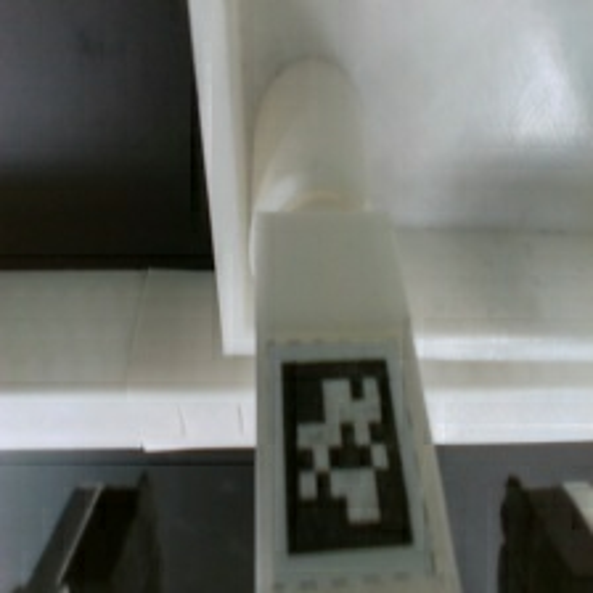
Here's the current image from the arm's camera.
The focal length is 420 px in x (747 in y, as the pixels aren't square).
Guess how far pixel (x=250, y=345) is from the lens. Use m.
approximately 0.13 m
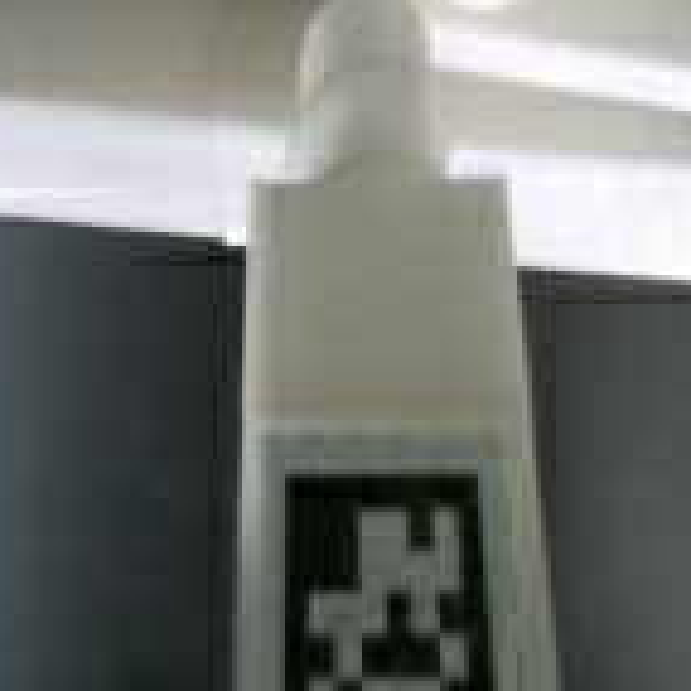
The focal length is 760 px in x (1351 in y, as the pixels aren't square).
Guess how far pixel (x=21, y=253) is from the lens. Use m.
approximately 0.23 m
